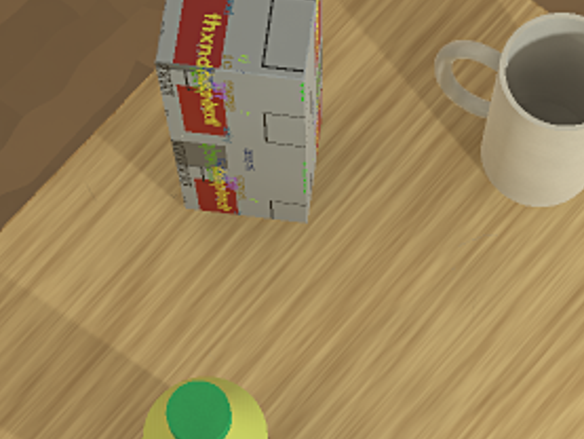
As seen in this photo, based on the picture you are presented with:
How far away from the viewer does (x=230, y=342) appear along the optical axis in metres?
1.015

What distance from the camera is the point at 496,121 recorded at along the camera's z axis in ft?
3.213

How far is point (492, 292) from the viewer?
1023 millimetres

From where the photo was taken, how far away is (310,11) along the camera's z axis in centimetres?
86.3

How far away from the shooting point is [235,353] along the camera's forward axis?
1013 millimetres

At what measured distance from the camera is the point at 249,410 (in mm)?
869

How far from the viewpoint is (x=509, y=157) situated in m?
0.993
